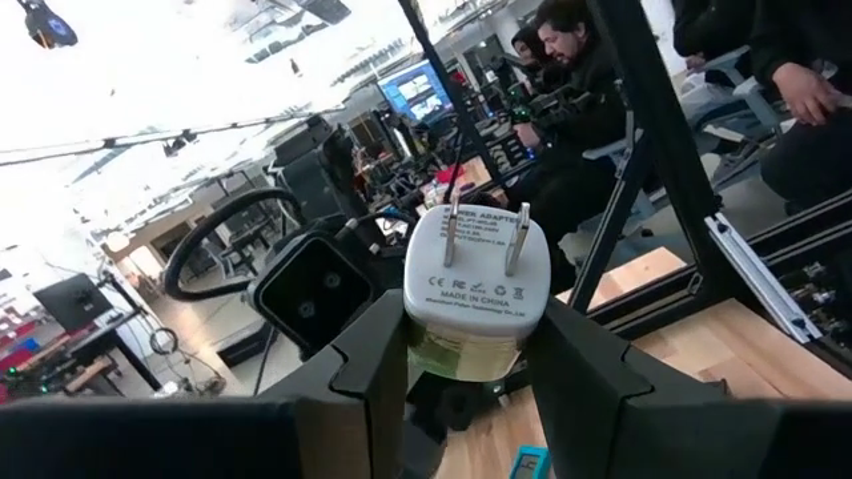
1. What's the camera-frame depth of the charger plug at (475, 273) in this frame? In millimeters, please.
89 mm
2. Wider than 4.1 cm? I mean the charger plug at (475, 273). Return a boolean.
false
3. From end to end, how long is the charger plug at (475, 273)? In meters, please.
0.043 m
